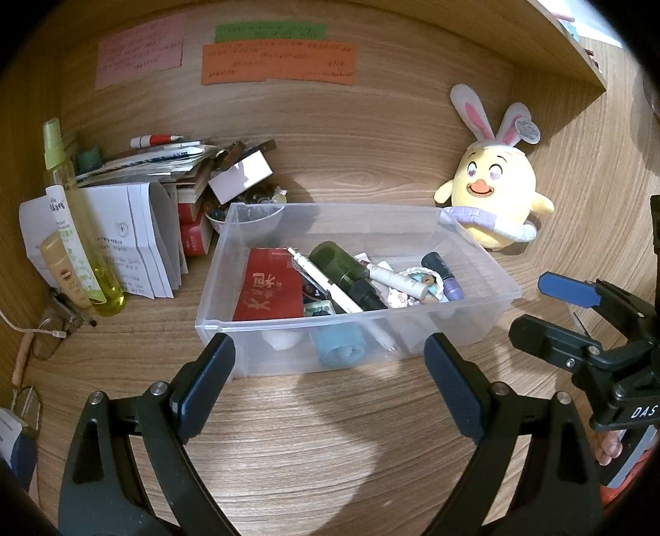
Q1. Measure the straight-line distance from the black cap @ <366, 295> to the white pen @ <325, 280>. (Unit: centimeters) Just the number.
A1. 4.0

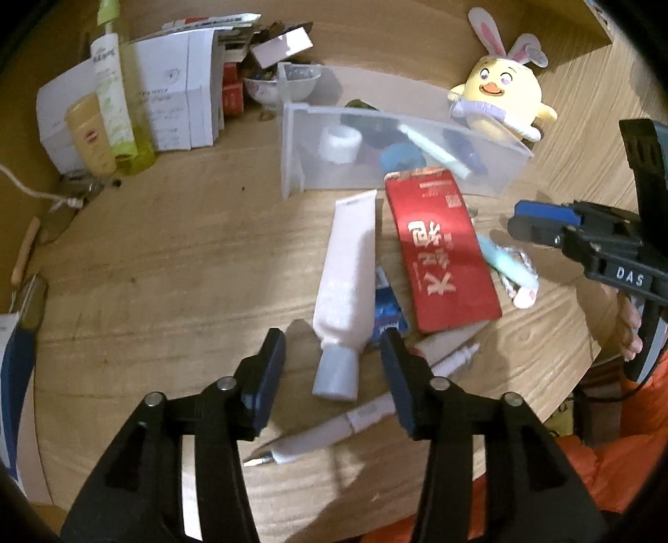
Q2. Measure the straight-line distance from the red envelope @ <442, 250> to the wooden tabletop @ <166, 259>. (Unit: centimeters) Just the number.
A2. 18.6

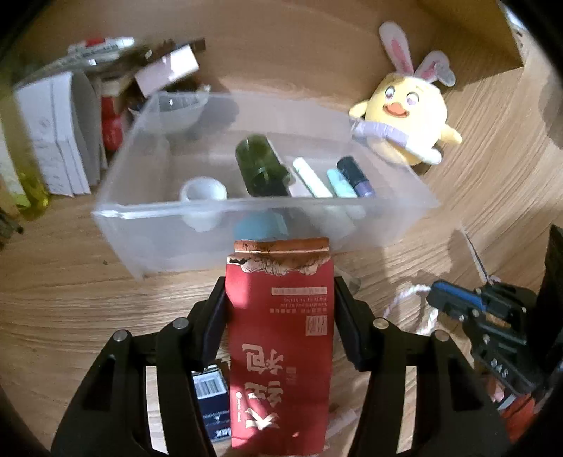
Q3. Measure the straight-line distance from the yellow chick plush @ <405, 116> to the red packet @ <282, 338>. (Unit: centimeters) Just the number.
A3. 35.4

